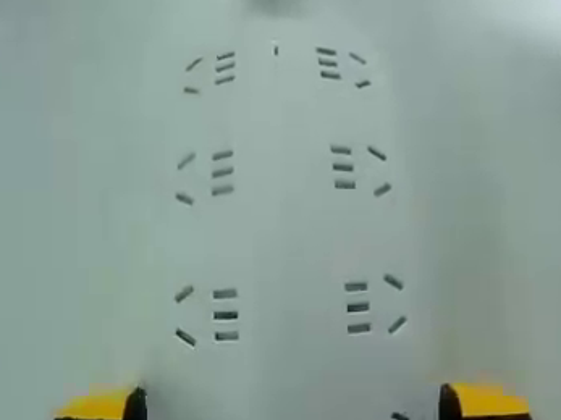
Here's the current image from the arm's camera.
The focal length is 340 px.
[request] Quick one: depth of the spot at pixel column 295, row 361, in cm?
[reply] 9.4 cm.
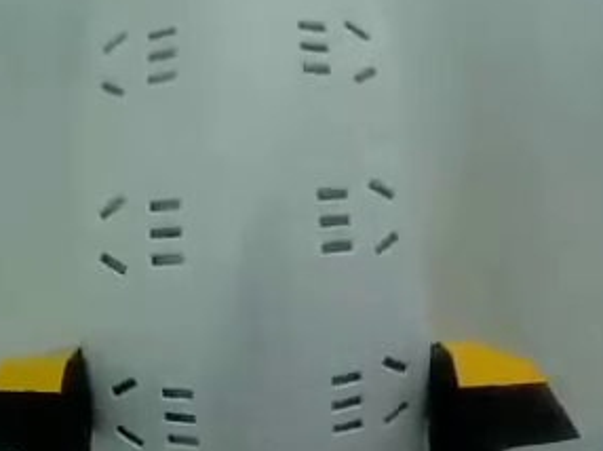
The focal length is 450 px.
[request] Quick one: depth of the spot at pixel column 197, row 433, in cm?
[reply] 9.4 cm.
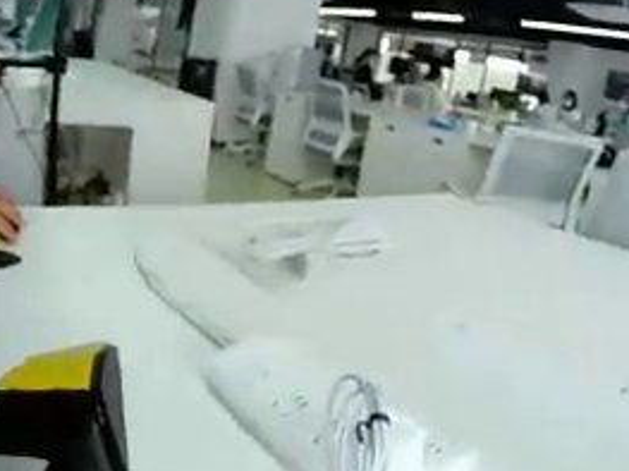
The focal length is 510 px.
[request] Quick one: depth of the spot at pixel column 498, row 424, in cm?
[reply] 38.3 cm.
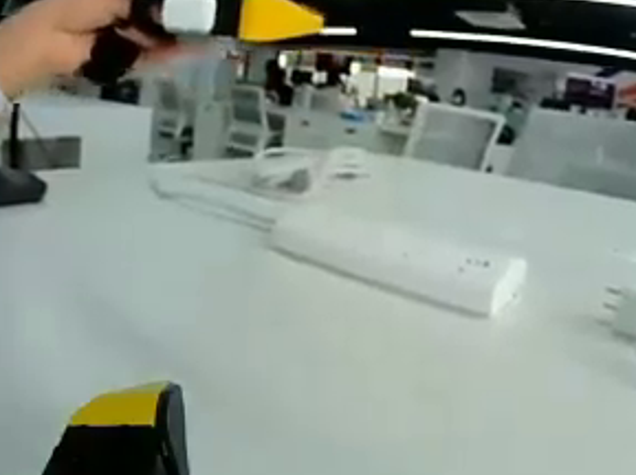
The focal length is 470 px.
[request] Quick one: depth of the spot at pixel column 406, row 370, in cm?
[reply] 23.7 cm.
